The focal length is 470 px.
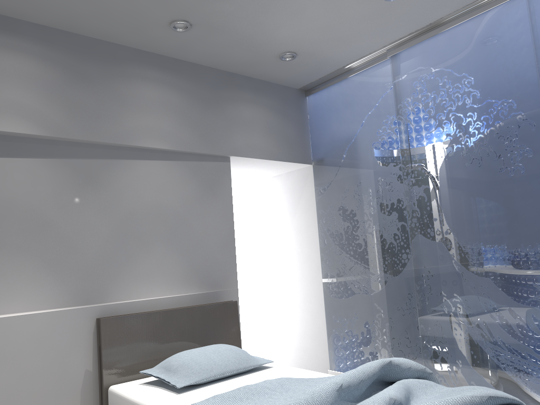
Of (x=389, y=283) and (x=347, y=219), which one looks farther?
(x=347, y=219)

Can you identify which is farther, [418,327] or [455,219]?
[418,327]

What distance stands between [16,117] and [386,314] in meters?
3.04

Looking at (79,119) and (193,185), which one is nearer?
(79,119)

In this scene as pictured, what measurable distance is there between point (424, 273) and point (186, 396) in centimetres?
197

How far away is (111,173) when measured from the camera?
3306 millimetres

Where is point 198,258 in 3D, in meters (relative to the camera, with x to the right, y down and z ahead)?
(-0.56, 0.43, 3.64)

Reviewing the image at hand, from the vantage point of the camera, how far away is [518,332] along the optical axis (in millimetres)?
2973

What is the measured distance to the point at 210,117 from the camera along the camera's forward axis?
3.85m

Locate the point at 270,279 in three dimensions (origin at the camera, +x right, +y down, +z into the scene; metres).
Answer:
(0.00, 0.83, 5.04)

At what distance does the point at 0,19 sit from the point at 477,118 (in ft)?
10.4

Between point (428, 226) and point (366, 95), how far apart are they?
126 centimetres

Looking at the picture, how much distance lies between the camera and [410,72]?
3.65 m

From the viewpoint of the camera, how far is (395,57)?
376 centimetres

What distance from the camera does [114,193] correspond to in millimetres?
3300

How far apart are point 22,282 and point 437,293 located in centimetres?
280

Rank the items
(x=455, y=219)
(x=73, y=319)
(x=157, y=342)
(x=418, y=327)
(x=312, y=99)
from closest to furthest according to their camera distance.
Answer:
(x=73, y=319), (x=157, y=342), (x=455, y=219), (x=418, y=327), (x=312, y=99)

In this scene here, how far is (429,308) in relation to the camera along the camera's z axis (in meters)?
3.47

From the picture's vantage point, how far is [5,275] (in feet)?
9.23

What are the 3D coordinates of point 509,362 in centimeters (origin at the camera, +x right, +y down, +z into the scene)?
(154, 103, 301)

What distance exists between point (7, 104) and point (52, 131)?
30 cm

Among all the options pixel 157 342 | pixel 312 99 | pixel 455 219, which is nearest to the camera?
pixel 157 342

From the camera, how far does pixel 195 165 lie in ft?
12.3
